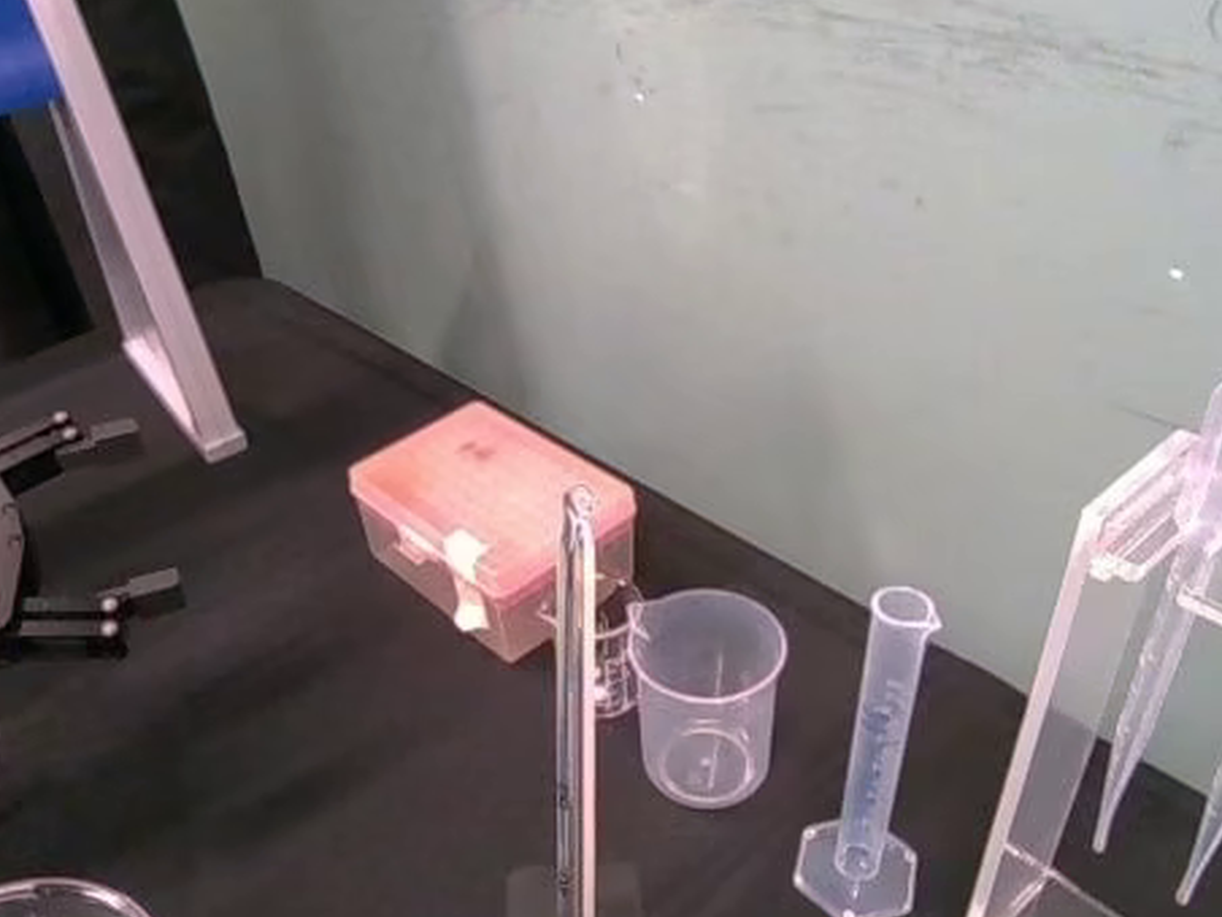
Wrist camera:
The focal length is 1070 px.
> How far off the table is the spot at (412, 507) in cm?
5.1 centimetres
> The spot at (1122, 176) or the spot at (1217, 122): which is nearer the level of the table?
The spot at (1122, 176)
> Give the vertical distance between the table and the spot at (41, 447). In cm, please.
12.6 centimetres
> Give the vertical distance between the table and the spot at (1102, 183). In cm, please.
10.0 centimetres
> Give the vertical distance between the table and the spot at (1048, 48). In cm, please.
16.4 centimetres
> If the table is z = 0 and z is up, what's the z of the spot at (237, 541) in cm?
0.0 centimetres
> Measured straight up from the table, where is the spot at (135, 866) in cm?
0.0 centimetres
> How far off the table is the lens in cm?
34.5 centimetres
